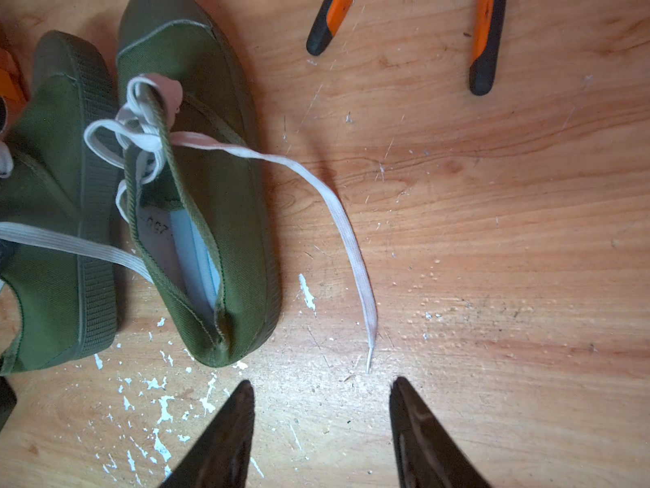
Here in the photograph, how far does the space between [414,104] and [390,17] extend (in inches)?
2.32

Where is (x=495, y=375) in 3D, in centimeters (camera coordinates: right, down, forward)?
(11.5, 8.2, 18.5)

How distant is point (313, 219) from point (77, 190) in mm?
187

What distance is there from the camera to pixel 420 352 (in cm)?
19.9

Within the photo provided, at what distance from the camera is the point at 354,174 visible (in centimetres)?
20.2

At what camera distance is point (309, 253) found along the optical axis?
217 millimetres

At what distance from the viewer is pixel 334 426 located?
0.223 meters

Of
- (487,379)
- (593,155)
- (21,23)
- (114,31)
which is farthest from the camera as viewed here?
(21,23)

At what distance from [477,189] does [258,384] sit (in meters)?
0.224

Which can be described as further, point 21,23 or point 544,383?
point 21,23

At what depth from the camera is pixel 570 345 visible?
0.172 m

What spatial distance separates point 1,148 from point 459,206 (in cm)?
33.4

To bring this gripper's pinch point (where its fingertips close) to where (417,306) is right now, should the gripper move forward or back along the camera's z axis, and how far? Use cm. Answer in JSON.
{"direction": "forward", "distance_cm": 10.0}

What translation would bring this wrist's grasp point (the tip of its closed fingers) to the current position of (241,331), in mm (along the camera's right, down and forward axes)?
(-55, 4, 83)

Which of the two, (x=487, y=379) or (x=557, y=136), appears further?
(x=487, y=379)

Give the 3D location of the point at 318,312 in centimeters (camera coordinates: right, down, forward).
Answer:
(-0.5, 5.0, 21.9)

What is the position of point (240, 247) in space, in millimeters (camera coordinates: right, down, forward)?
(-53, 2, 172)

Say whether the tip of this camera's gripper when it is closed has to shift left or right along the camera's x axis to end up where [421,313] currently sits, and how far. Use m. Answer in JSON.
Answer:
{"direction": "right", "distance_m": 0.068}

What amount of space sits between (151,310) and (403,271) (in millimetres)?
241

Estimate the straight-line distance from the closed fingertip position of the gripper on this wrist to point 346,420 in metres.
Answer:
0.149

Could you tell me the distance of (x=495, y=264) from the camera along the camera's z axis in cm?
18.0

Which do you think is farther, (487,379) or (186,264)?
(186,264)

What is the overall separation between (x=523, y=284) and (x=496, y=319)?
0.089 feet

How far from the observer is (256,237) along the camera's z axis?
7.22 inches

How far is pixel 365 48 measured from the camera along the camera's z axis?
0.630 feet

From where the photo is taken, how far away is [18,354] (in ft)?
0.723

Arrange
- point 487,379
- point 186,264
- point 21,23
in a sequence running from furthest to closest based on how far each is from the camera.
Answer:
point 21,23 → point 186,264 → point 487,379
